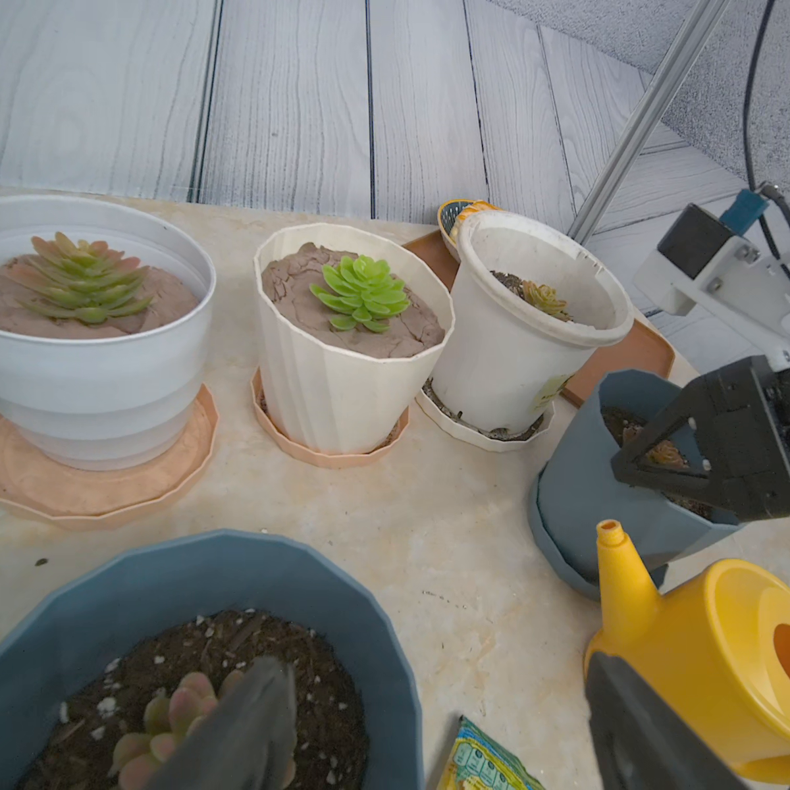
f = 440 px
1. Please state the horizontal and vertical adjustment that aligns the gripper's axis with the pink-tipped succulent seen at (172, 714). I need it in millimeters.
96 mm to the left, then 80 mm down
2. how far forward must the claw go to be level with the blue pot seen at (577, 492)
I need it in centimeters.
About 20.5 cm
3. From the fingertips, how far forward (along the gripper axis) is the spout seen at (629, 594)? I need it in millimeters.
About 137 mm
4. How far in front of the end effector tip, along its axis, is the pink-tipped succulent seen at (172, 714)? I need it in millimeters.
About 39 mm
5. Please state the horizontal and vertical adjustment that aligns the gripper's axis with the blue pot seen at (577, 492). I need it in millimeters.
110 mm to the right, then 104 mm down
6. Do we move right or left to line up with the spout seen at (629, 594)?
Right
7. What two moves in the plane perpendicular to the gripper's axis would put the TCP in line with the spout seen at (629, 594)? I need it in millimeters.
125 mm to the right, then 127 mm down
